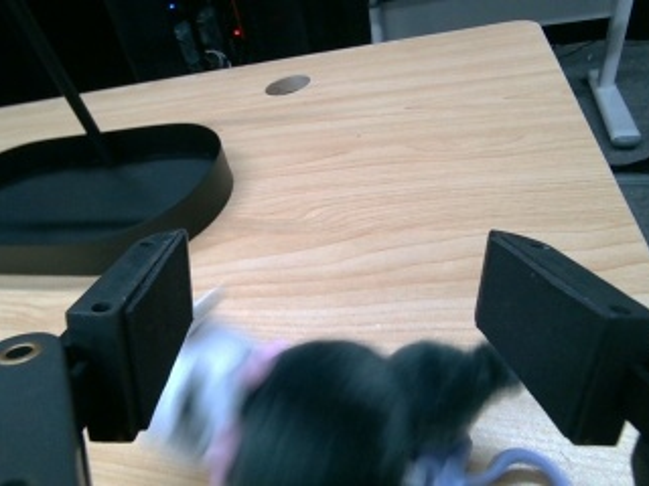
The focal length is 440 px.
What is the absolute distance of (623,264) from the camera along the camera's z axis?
210 millimetres

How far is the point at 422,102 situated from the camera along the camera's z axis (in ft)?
1.23

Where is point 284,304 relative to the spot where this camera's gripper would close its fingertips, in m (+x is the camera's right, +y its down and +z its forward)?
(-0.023, 0.026, 0.120)

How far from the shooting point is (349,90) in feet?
1.40

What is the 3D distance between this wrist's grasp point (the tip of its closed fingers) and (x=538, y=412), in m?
0.11

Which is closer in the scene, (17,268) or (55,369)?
(55,369)

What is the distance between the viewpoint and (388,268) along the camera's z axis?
0.783ft

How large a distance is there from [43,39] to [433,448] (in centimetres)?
37.7

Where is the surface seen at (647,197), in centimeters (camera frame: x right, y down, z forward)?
(72.9, -10.3, 103.6)

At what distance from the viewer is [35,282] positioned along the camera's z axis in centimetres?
29.3

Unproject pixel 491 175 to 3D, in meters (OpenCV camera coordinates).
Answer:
(0.104, -0.042, 0.280)

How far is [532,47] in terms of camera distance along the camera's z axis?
16.27 inches

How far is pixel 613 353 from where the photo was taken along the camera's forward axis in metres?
0.07

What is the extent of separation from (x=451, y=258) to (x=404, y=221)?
0.133ft

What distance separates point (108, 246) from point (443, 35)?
413mm

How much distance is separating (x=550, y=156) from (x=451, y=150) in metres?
0.06

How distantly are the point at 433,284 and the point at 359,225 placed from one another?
0.06 meters

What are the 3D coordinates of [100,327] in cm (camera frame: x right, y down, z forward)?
(-3.4, 1.3, 6.5)

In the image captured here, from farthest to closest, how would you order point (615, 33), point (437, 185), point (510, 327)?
point (615, 33) > point (437, 185) > point (510, 327)

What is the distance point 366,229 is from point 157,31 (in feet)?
4.54

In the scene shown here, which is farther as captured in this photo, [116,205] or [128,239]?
[116,205]

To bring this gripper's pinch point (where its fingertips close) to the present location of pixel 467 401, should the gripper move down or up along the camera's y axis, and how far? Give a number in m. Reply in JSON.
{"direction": "down", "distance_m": 0.039}

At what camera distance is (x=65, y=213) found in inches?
13.95

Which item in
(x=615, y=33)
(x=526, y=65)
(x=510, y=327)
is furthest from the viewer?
(x=615, y=33)

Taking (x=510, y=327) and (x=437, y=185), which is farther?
(x=437, y=185)

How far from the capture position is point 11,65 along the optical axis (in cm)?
112.1

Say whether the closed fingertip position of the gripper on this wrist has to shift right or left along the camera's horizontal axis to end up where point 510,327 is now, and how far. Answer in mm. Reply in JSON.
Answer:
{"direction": "right", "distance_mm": 35}
